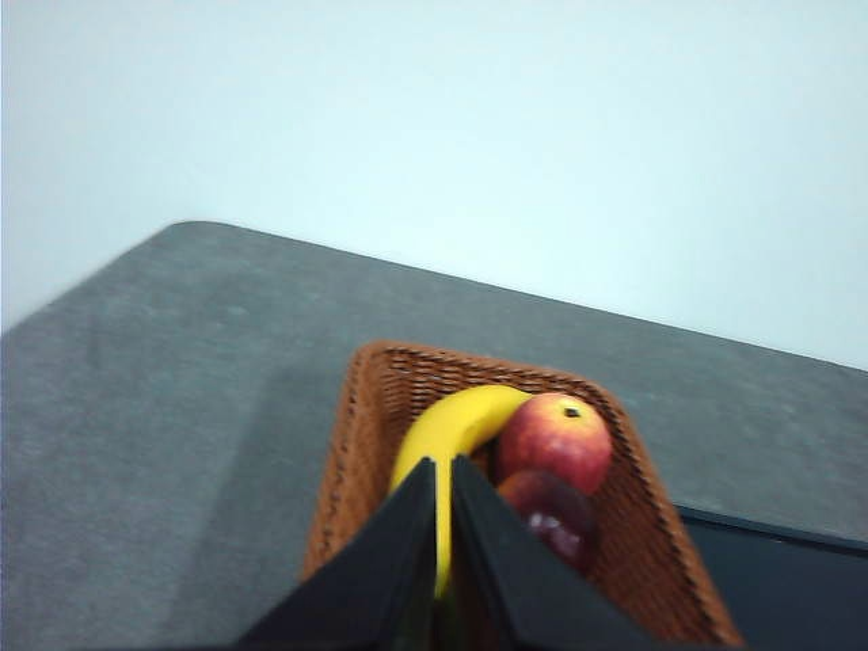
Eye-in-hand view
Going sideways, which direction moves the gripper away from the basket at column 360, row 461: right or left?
right

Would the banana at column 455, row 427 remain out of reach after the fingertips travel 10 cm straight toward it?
yes

